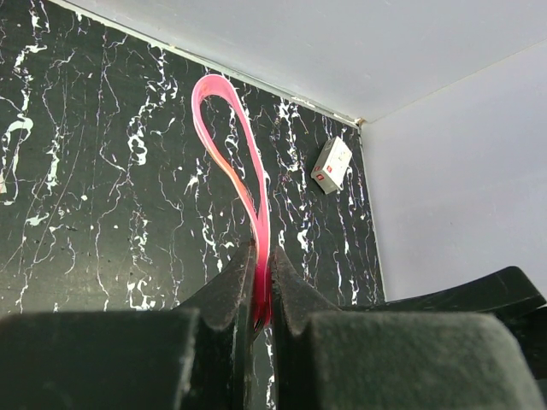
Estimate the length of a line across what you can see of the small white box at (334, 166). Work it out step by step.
Physical size ≈ 6.3 cm
Edges: (318, 159), (345, 171)
Size in the image = √((345 - 318)² + (171 - 159)²) = 30 px
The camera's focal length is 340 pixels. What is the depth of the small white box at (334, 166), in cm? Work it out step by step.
Depth = focal length · physical size / size in the image = 340 · 6.3 / 30 = 71.4 cm
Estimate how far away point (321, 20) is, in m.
0.545
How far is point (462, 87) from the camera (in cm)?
70.8
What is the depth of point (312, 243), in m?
0.623
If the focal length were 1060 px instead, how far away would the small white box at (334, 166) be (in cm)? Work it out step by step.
Depth = focal length · physical size / size in the image = 1060 · 6.3 / 30 = 222.6 cm
